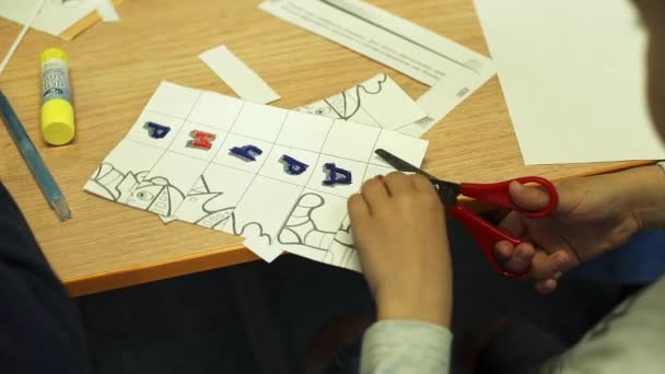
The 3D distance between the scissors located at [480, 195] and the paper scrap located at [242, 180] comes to 0.18 m.
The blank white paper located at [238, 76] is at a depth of 0.79 m.
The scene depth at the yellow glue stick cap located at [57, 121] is 0.74 m.
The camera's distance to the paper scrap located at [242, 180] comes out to 0.73 m.
